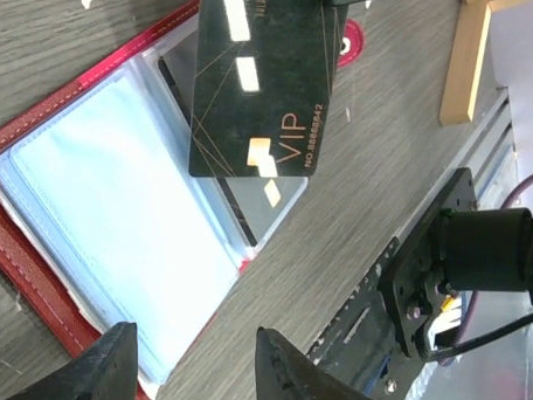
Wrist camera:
What's the approach-axis offset to the dark VIP card at (270, 33) from the fingertips? A rough figure will do.
Roughly 4in.

Give the horizontal offset in the image from the fingertips to the dark VIP card at (270, 33). A rough figure will do.
About 1in right.

